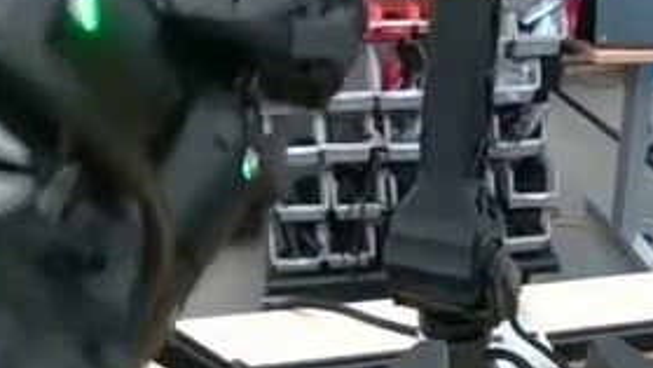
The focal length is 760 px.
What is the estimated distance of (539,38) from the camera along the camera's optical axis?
2001mm

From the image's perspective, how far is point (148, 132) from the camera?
0.786ft

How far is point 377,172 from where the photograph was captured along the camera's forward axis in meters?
2.126

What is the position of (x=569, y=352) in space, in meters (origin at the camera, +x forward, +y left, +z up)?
(0.592, -0.199, -0.138)

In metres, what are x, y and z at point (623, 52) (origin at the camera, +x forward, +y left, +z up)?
(1.975, -0.801, 0.354)

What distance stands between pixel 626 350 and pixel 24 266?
0.175 meters

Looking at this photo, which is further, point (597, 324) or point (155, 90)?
point (597, 324)

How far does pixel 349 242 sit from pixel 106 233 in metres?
1.979

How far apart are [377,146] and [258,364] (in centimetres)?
152.0

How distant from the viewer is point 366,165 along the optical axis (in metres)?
2.133

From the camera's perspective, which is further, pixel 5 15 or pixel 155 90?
pixel 155 90

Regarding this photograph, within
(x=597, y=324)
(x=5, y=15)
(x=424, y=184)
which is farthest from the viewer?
(x=597, y=324)

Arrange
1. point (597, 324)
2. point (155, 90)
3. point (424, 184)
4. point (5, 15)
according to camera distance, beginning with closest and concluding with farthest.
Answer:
point (5, 15)
point (155, 90)
point (424, 184)
point (597, 324)

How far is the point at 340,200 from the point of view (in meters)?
2.185

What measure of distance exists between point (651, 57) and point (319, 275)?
1122mm

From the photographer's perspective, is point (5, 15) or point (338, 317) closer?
point (5, 15)

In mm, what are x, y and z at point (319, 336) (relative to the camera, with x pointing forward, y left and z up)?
(650, 4, -130)

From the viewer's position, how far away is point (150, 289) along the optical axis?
237mm

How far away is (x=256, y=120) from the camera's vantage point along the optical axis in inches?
10.86

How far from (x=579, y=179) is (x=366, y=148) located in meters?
1.283

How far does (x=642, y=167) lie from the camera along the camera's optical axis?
8.311 feet

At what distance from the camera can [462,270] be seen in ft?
1.647

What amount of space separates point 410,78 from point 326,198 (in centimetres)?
41.1
